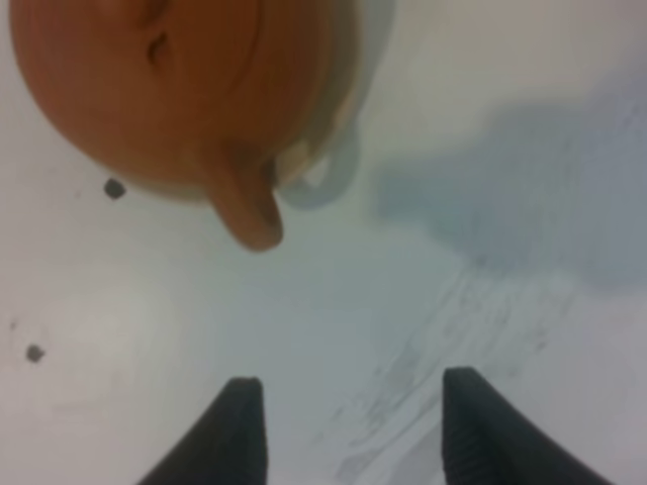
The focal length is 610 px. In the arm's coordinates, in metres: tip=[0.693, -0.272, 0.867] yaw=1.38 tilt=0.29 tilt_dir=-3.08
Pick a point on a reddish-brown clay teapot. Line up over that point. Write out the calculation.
Reddish-brown clay teapot: at (176, 91)
Spot straight below the gripper: (344, 288)
Offset right in the image: about -0.043 m
Offset up in the image: about 0.064 m
Image right, in the arm's axes = (cos(yaw), sin(yaw)) = (cos(1.38), sin(1.38)) = (0.190, 0.982)
Image up, in the arm's axes = (-sin(yaw), cos(yaw)) = (-0.982, 0.190)
Move = offset right * image right + offset up * image up = -0.043 * (0.190, 0.982) + 0.064 * (-0.982, 0.190) = (-0.071, -0.030) m
Goal = tip + move = (0.693, -0.272) + (-0.071, -0.030) = (0.622, -0.302) m
Distance to move = sqrt((-0.071)^2 + (-0.030)^2) = 0.077 m
Lined up before moving (within 0.02 m)? 0.077 >= 0.02, so no
